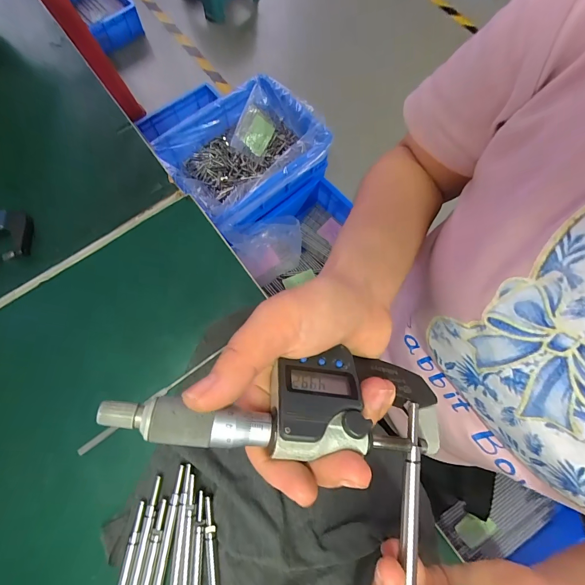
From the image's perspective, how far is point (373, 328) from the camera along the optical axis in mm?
179

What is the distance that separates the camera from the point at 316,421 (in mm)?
141

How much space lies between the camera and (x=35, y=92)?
0.397m

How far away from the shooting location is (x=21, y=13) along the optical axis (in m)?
0.364

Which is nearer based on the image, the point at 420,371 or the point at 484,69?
the point at 484,69

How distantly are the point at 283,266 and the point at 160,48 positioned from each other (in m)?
1.020

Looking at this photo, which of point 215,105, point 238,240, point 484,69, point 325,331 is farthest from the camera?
point 215,105

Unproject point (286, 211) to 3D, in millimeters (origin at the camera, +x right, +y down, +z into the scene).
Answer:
(-18, -226, 915)

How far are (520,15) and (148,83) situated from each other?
1.463m

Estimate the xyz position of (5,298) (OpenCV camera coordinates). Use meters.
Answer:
(-0.253, 0.005, 0.290)

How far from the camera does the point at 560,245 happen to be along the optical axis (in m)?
0.157

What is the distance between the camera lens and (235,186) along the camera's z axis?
88.5 centimetres

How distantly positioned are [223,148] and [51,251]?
0.706m

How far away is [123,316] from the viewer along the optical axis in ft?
0.948

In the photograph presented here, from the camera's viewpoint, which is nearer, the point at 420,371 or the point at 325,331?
the point at 325,331

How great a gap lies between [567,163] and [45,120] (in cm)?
52.2

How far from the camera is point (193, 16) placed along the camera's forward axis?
1230mm

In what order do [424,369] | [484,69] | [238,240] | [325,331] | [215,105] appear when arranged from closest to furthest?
1. [325,331]
2. [484,69]
3. [424,369]
4. [238,240]
5. [215,105]

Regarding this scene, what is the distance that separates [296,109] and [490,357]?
33.99 inches

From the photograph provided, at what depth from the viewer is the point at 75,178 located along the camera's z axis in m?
0.350

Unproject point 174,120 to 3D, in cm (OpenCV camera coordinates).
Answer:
(-39.0, -56.6, 108.3)

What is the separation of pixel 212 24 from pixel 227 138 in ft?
2.304

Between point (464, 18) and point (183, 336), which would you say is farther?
point (464, 18)
